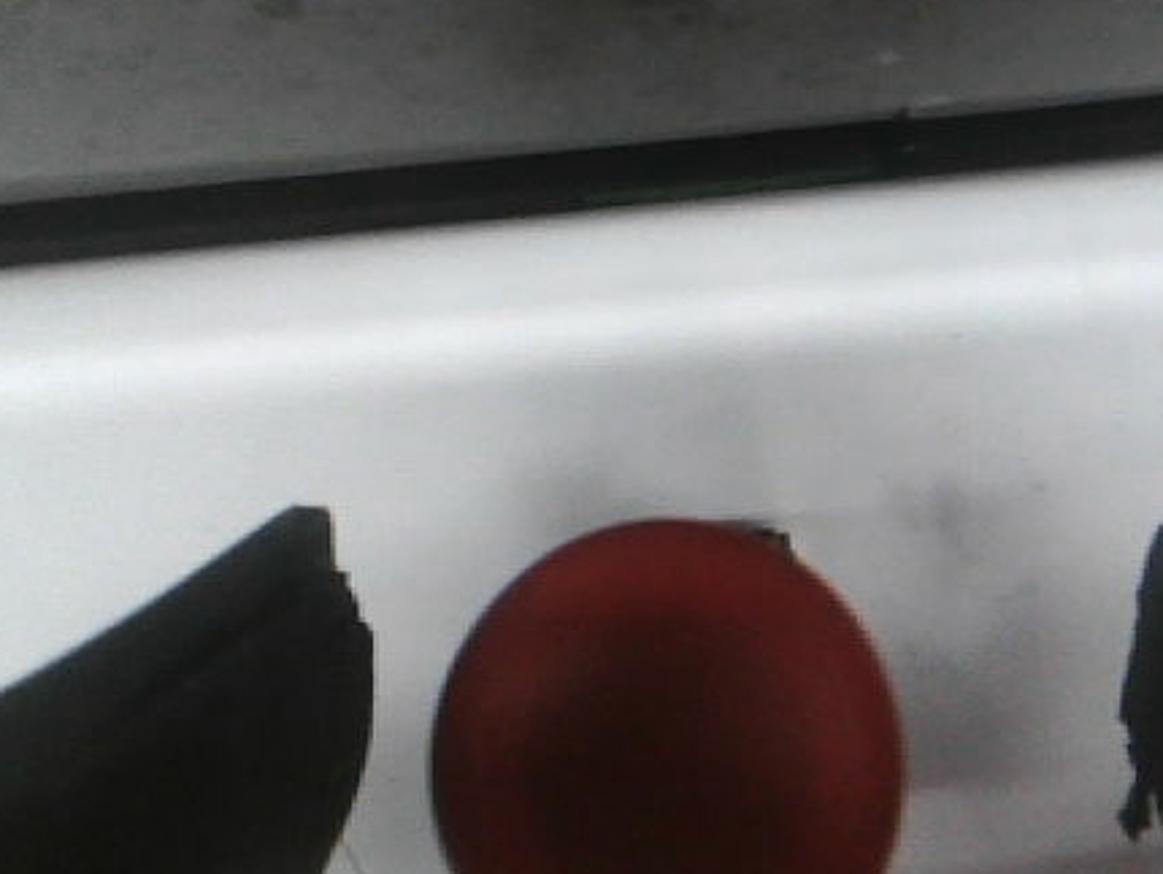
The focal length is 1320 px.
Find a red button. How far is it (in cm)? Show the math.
Pixel: (669, 734)
Opposite edges: (434, 768), (902, 768)
Apparent size = 902 - 434 = 468 px
Physical size ~ 3.9 cm
Depth = focal length * physical size / apparent size = 1320 * 3.9 / 468 = 11.0 cm
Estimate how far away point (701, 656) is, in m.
0.110
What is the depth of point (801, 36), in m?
0.123
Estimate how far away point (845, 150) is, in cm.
20.1
